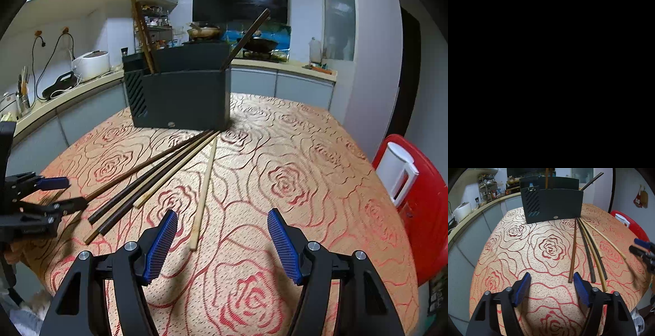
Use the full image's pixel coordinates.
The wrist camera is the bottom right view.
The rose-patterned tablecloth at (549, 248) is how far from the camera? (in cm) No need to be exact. About 17 cm
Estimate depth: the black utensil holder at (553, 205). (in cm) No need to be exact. About 22 cm
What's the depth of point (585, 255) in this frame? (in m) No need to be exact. About 0.15 m
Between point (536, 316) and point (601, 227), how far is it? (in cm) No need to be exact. About 31 cm
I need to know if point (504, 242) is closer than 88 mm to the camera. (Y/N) N
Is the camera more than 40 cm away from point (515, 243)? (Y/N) N
